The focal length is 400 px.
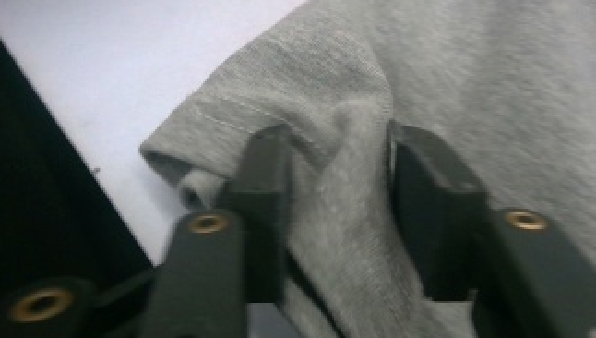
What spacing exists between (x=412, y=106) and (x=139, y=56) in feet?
0.324

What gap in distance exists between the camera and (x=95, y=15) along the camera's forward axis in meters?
0.163

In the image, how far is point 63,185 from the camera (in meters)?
0.129

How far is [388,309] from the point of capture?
8.7cm

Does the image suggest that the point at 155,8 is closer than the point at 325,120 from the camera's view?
No

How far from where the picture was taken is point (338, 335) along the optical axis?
3.37 inches

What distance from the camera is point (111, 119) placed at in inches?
5.30

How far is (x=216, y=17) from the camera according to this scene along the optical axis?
0.511 ft

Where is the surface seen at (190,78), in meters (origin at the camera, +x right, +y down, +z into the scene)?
(-0.037, -0.031, 0.140)

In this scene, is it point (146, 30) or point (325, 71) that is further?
point (146, 30)

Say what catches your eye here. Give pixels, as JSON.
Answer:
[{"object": "hem", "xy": [342, 159]}]

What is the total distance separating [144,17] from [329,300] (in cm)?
13.1

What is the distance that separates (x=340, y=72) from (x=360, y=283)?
63 millimetres

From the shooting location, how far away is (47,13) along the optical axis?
16.6 centimetres

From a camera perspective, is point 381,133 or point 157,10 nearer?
point 381,133

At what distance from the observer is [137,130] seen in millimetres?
131

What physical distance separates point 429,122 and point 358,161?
0.038 meters

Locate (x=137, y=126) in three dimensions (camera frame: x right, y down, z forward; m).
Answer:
(-0.052, -0.014, 0.132)
